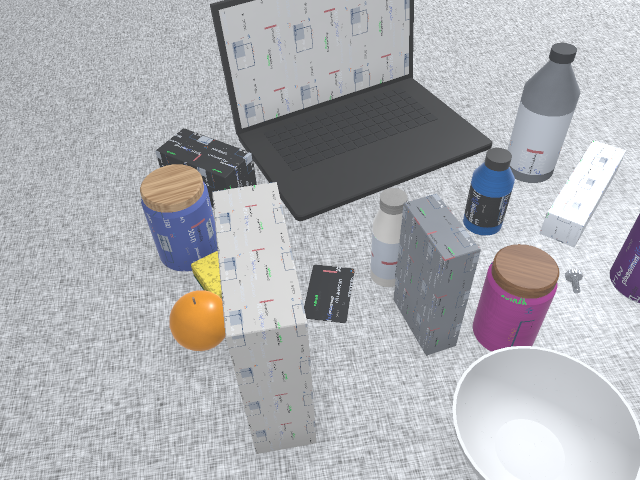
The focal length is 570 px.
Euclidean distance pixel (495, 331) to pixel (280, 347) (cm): 27.7
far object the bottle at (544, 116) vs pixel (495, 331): bottle at (544, 116)
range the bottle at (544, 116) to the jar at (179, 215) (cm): 48.7
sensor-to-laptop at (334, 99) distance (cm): 97.4
